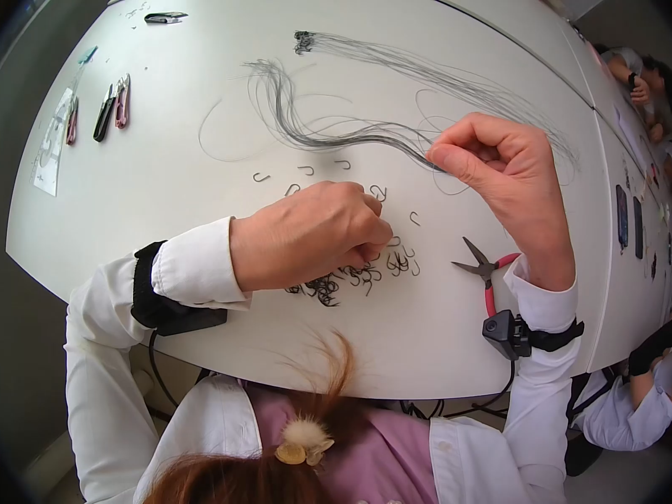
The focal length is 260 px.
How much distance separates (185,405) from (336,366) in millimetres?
145

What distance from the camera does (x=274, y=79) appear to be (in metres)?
0.23

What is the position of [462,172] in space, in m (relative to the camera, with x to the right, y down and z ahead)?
(0.076, -0.047, 0.136)

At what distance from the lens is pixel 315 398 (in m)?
0.20

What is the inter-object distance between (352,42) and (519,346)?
378 millimetres

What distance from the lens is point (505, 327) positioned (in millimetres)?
195

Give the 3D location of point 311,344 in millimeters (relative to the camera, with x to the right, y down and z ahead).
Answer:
(-23, 84, 227)

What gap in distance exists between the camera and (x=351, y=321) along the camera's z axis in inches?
9.10

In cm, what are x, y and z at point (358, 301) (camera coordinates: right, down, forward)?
(2.0, 4.5, 23.2)

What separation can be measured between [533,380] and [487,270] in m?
0.15

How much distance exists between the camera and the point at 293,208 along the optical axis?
0.15m

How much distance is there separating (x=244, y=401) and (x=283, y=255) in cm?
15.2

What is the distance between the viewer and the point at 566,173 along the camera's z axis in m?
0.27

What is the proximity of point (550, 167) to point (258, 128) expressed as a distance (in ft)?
0.80

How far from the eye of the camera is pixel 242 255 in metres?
0.14

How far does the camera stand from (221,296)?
14.3cm

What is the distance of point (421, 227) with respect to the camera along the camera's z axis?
240 mm
